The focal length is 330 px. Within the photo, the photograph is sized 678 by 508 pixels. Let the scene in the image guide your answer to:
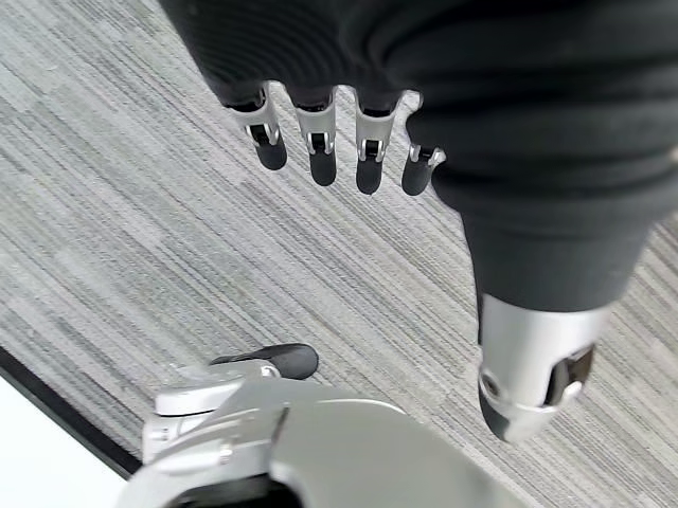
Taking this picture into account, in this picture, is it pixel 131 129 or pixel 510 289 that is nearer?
pixel 510 289

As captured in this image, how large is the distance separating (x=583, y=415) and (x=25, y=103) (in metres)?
1.168

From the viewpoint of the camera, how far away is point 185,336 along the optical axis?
1.778ft

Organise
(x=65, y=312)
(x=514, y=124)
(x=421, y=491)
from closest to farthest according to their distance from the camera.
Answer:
(x=514, y=124), (x=421, y=491), (x=65, y=312)

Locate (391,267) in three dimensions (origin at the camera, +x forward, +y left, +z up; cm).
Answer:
(63.6, -8.6, 1.0)

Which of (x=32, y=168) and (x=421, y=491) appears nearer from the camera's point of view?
(x=421, y=491)

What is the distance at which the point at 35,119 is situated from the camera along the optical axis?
0.547m

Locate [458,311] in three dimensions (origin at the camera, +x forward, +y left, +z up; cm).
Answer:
(64.8, -21.8, -7.7)

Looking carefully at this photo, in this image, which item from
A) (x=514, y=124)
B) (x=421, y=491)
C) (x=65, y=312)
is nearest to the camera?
(x=514, y=124)

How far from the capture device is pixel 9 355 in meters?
0.492

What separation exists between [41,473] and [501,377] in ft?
1.972

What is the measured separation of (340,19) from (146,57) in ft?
2.430

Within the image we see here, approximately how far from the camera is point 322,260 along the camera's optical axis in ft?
1.996

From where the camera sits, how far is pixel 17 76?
0.552 m

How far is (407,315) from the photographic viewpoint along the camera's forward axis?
0.626 metres

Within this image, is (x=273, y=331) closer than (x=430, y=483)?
No

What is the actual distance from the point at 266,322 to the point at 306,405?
19.59 inches

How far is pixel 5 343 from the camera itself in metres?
0.493

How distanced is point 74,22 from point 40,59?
3.71 inches

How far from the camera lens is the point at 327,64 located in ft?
0.236

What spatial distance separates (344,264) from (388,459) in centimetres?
54.5

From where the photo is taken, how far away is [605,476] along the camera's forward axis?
65.7 centimetres

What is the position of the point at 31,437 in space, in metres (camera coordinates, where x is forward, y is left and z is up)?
(0.442, 0.425, -0.223)
